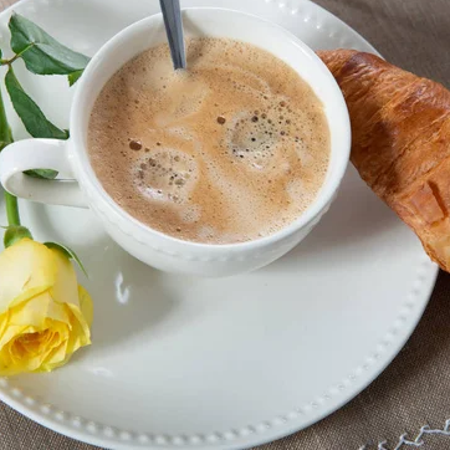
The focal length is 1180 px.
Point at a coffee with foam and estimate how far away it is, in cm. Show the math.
Position in the image: (209, 141)
Edge pixels: (90, 128), (328, 153)
Size in the image = sqrt((328 - 90)^2 + (153 - 128)^2) = 239 px
Physical size ≈ 8.4 cm
Distance from the camera = focal length * physical size / size in the image = 1180 * 8.4 / 239 = 41.5 cm
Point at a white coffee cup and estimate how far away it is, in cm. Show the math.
Position in the image: (124, 221)
Edge pixels: (5, 187), (346, 112)
Size in the image = sqrt((346 - 5)^2 + (187 - 112)^2) = 349 px
Physical size ≈ 11.8 cm
Distance from the camera = focal length * physical size / size in the image = 1180 * 11.8 / 349 = 39.9 cm
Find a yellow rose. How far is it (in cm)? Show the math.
Position in the image: (31, 310)
Edge pixels: (30, 371), (32, 240)
Size in the image = sqrt((32 - 30)^2 + (371 - 240)^2) = 131 px
Physical size ≈ 4.4 cm
Distance from the camera = focal length * physical size / size in the image = 1180 * 4.4 / 131 = 39.6 cm
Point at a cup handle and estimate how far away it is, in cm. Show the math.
Position in the image: (40, 160)
Edge pixels: (0, 152), (87, 203)
Size in the image = sqrt((87 - 0)^2 + (203 - 152)^2) = 101 px
Physical size ≈ 3.4 cm
Distance from the camera = focal length * physical size / size in the image = 1180 * 3.4 / 101 = 39.7 cm
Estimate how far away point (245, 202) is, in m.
0.405
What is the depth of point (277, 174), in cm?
41.1
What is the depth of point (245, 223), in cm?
40.2
